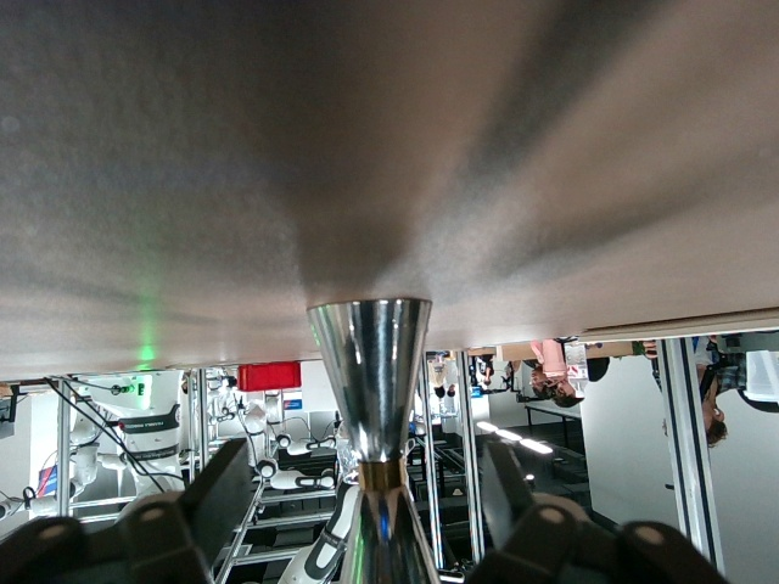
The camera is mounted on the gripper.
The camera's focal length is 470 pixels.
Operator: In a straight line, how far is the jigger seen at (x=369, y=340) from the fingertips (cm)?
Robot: The jigger seen at (x=369, y=340) is 5.4 cm away.
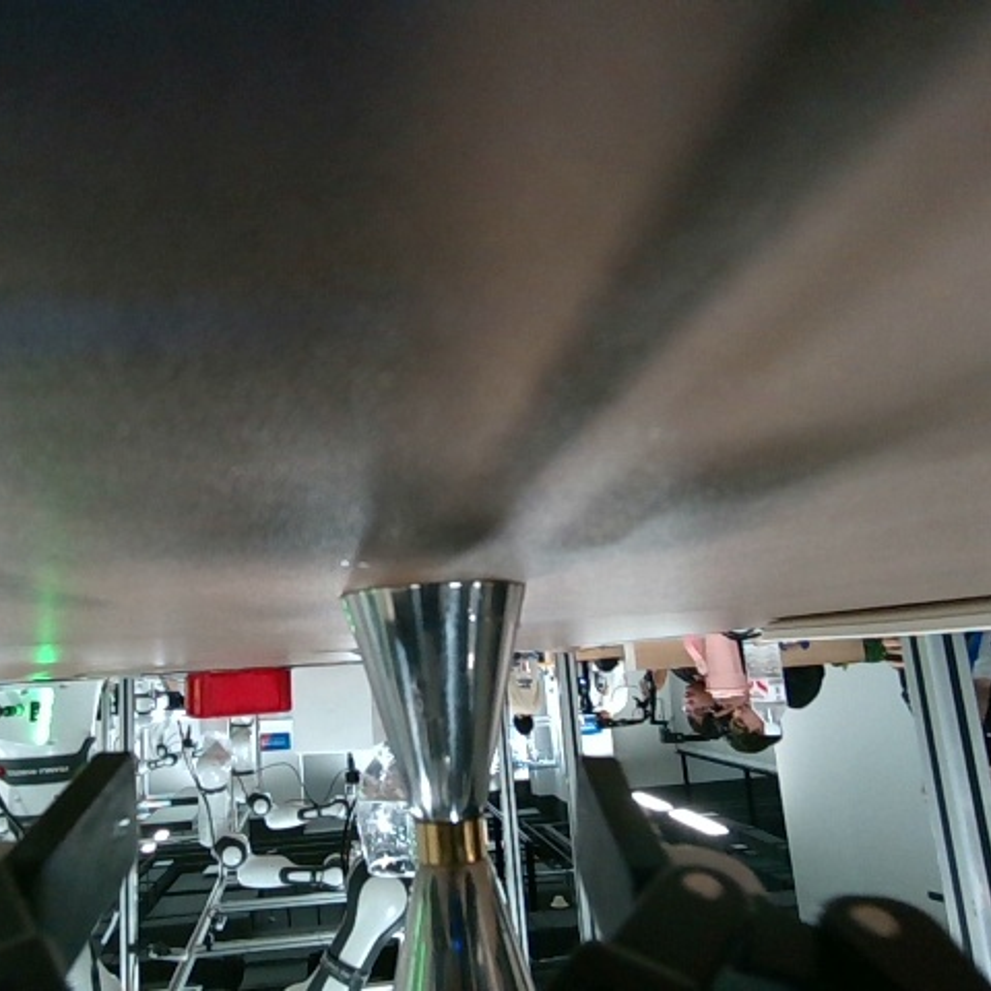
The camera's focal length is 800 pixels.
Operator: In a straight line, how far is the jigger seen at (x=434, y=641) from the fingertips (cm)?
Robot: The jigger seen at (x=434, y=641) is 3.8 cm away.
